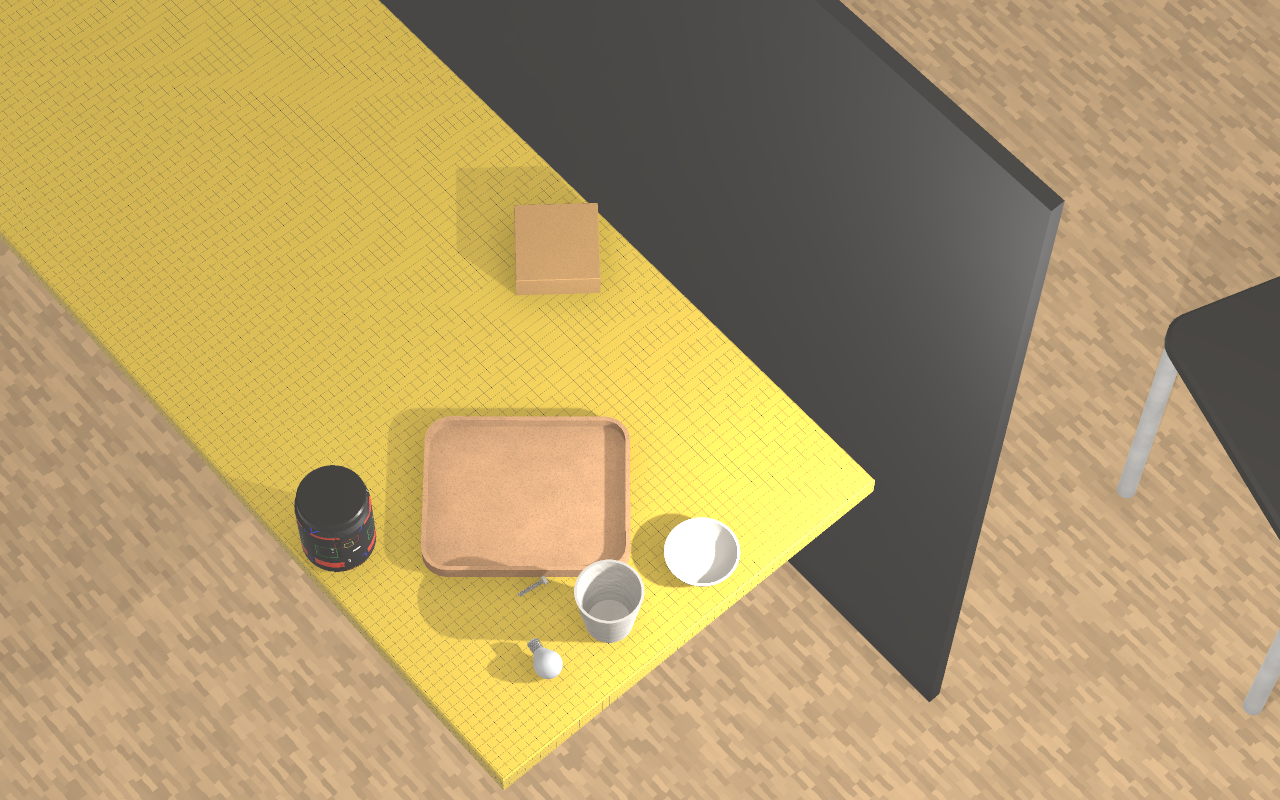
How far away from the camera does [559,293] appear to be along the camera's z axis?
340.3 cm

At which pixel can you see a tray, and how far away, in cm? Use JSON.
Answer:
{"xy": [525, 495], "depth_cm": 327.4}

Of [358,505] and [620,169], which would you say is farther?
[620,169]

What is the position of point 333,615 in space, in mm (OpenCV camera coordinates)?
(-445, 313, 4234)

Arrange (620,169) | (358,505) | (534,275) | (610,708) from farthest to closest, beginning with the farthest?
(610,708)
(620,169)
(534,275)
(358,505)

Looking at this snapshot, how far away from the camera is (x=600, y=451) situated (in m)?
3.30

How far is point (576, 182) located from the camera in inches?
158.86

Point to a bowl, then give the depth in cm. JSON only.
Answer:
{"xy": [702, 551], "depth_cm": 324.2}

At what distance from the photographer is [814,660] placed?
4.21 metres

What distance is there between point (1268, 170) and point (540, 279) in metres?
1.69

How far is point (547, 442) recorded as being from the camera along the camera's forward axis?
3.31 metres

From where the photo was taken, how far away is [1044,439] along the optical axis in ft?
14.39

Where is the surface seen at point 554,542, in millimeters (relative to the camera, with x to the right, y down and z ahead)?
(-95, 159, 3246)

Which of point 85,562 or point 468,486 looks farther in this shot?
point 85,562

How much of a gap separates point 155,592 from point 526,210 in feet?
3.69

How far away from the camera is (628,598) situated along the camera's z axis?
10.470 ft

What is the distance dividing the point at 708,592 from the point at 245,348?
0.61 m

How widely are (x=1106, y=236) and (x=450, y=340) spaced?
153.3 cm

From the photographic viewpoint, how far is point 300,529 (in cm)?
317.4
